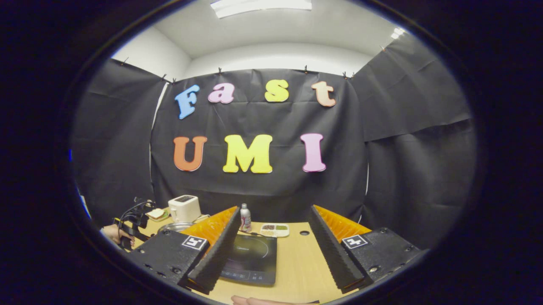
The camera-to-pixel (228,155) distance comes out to 97cm.
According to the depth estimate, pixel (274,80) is 108cm from the camera.
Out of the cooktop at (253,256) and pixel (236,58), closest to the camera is the cooktop at (253,256).
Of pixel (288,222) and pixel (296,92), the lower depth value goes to pixel (288,222).
